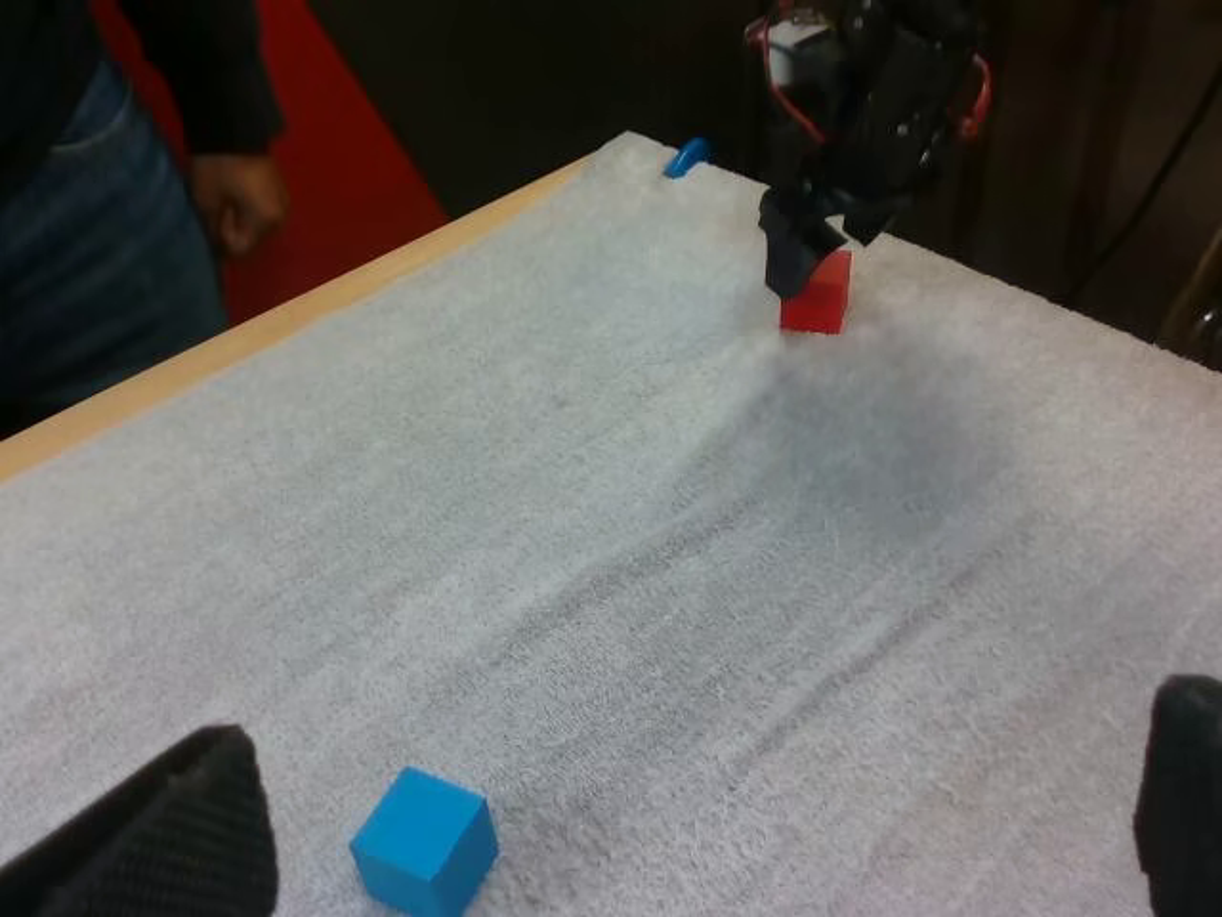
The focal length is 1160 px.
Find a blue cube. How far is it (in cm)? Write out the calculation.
Location: (426, 845)
Edge pixels: (371, 817), (484, 877)
Size in the image = √((484 - 371)² + (877 - 817)²) = 128 px
Physical size ≈ 4.8 cm
Depth = focal length × physical size / size in the image = 1160 × 4.8 / 128 = 43.5 cm
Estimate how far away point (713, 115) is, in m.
1.331
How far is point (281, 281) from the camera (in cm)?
102.3
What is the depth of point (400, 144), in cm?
105.1
